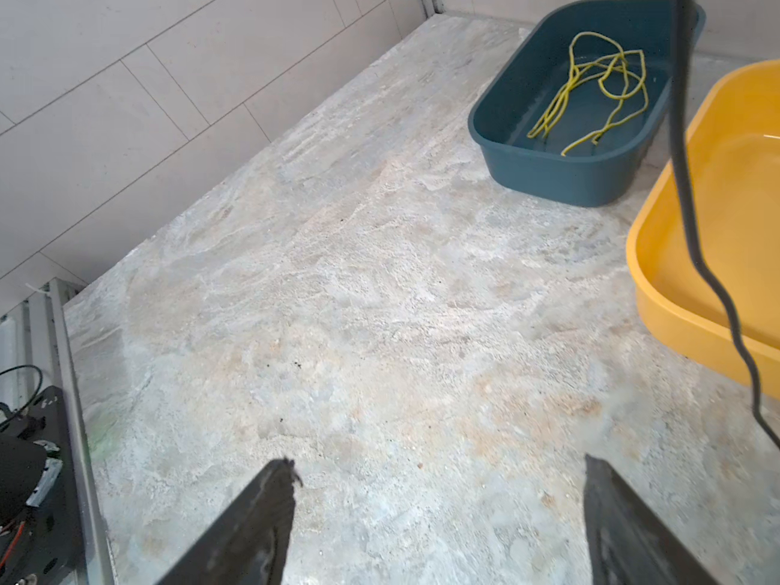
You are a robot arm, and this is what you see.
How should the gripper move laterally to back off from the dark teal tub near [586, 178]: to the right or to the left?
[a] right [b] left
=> [b]
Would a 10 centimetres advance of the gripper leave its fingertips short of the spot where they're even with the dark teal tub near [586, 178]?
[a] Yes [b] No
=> [a]
